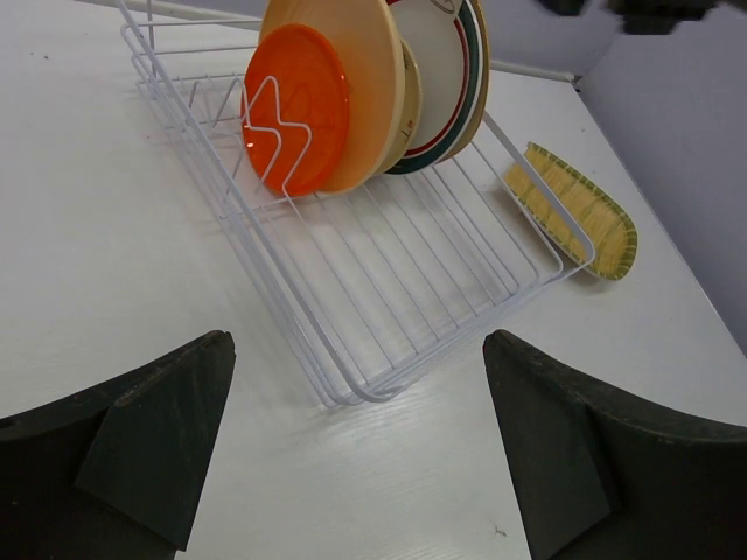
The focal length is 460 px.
Q1. I'd like the distance from the camera to the orange plate at [297, 55]. Answer in cm.
A1. roughly 41.0 centimeters

Q2. Robot self-check: advance 9 centimeters in gripper direction; still short of the dish rack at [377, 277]? Yes or no?
A2. yes

Q3. Camera view: the orange plate at [297, 55] left or right of the gripper?
A3. left

Q4. If the hand keeps moving straight where it points, how far until the fingertips are level with the tan plate at [358, 28]? Answer in cm.
A4. roughly 30.8 centimeters

